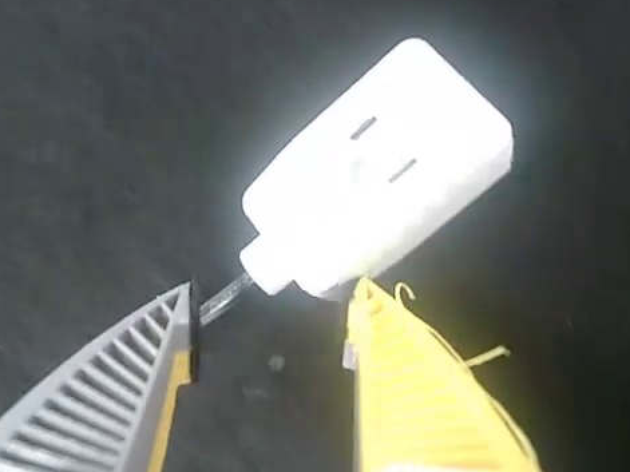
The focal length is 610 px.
| closer to viewer point 577,340 vs the white outlet socket located at 381,173 | the white outlet socket located at 381,173 |
| viewer distance to point 182,377 | 0.109 metres |
| point 232,203 z distance from camera | 0.148 metres |
| camera depth of point 262,181 | 0.130 metres |
| depth to point 357,52 | 0.145 metres |
| depth at point 99,383 | 0.092 metres |
| distance from camera to point 248,197 | 0.131 metres |
